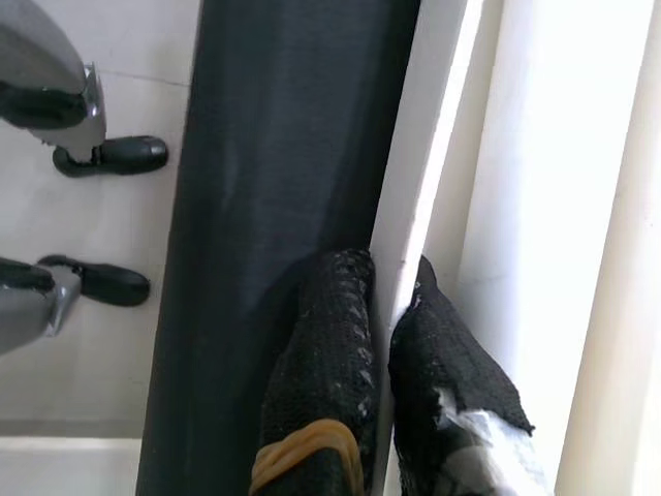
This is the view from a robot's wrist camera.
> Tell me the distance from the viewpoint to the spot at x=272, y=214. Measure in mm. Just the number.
104
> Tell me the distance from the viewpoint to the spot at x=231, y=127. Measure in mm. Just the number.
111
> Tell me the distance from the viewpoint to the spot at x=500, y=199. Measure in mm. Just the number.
98
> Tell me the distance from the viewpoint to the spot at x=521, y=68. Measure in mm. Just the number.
98
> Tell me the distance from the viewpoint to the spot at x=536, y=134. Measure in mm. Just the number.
97
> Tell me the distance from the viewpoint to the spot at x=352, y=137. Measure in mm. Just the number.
105
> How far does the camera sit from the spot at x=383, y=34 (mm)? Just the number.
106
